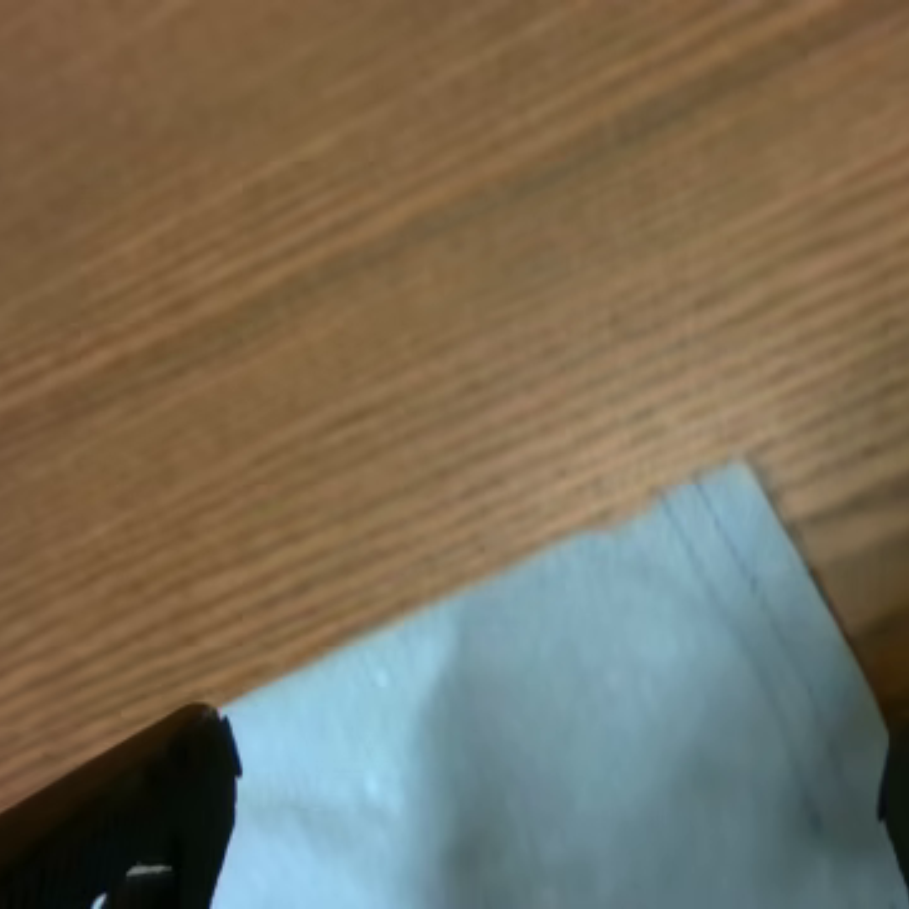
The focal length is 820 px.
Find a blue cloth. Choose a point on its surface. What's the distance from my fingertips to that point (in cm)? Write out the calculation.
Where the fingertips would meet: at (557, 752), depth ≈ 9.5 cm
Blue cloth: at (592, 743), depth ≈ 13.9 cm
Ahead = object depth − fingertip depth = 13.9 − 9.5 = 4.4 cm
Right of the fingertips ≈ 0.6 cm
Down from the fingertips ≈ 1.5 cm
Straight-line distance = √(ahead² + right² + down²) = √(4.4² + 0.6² + 1.5²) = 4.7 cm
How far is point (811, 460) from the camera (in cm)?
13.8
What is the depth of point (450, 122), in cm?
16.8
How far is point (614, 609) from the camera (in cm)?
14.2
